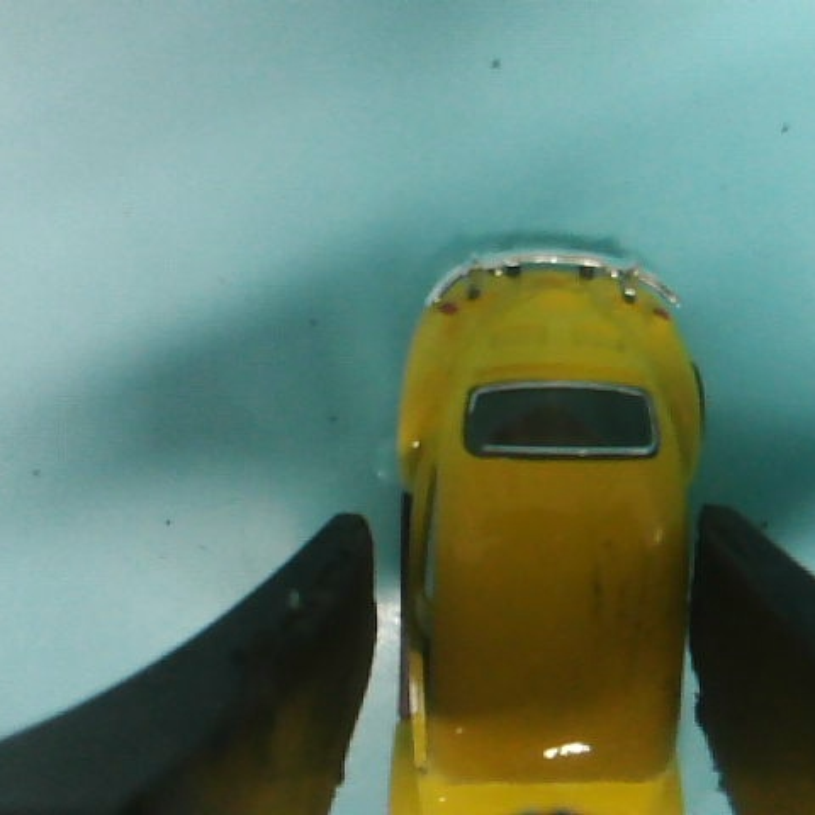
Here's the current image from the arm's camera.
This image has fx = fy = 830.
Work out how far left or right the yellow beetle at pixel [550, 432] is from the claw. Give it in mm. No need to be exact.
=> right by 3
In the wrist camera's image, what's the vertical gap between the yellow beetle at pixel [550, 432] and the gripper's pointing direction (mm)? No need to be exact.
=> up by 27
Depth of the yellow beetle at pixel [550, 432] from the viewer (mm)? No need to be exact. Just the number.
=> 108
